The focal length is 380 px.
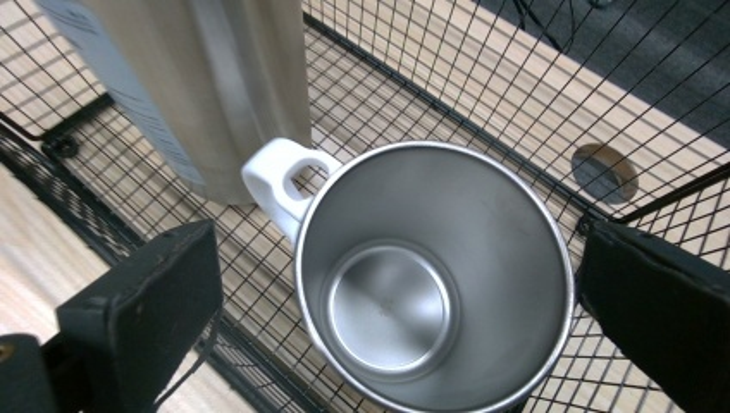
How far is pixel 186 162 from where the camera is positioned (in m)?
0.18

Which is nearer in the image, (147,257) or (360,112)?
(147,257)

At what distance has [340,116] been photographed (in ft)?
0.87

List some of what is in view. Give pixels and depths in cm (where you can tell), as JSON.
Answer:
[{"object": "tumbler", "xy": [216, 85], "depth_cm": 13.0}, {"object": "mug", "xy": [431, 284]}]

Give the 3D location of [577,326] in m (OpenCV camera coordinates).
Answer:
(0.128, 0.072, 0.224)

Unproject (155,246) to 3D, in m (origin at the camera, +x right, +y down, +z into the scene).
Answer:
(-0.039, 0.008, 0.070)

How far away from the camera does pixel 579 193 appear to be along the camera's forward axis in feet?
0.84

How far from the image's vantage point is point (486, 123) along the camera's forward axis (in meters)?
0.27

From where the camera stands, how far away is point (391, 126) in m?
0.27

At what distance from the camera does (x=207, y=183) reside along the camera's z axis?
195 mm

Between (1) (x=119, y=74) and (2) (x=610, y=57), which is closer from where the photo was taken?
(1) (x=119, y=74)

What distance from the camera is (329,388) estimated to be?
0.643 feet

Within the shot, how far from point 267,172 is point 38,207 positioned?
0.19m

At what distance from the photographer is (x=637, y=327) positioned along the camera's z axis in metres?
0.07

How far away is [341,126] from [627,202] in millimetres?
207

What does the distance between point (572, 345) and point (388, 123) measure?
0.599ft

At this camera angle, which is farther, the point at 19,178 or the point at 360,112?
the point at 360,112

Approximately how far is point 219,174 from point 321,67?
13.8 centimetres
